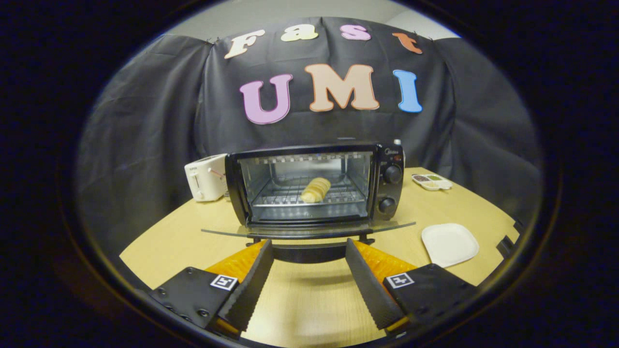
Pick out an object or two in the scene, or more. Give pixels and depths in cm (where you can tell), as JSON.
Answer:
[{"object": "white plate", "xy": [449, 244]}, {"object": "white toaster", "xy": [207, 178], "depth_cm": 44.4}, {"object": "bench", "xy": [309, 299]}, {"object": "toaster oven", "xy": [314, 186], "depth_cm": 32.0}]

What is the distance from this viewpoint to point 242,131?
749 mm

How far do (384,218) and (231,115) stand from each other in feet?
2.88

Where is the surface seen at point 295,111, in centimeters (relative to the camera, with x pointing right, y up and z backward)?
(-8.0, 37.7, -68.9)

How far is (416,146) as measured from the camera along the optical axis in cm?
72.9

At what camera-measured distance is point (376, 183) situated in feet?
0.95

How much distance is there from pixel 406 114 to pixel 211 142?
1113 millimetres

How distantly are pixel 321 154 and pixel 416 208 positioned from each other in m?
0.33

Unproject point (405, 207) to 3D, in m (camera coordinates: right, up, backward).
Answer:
(0.262, -0.087, -0.385)

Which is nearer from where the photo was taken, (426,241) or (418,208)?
(426,241)

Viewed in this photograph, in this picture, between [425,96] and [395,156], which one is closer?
[395,156]

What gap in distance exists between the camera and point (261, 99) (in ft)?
2.22

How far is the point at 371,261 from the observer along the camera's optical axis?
9.6 centimetres

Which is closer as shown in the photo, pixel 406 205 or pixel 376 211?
pixel 376 211

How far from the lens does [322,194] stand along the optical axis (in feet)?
1.03

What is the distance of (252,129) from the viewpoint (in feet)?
2.43

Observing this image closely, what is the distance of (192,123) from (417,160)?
1.36 m

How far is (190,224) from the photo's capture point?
1.174 feet
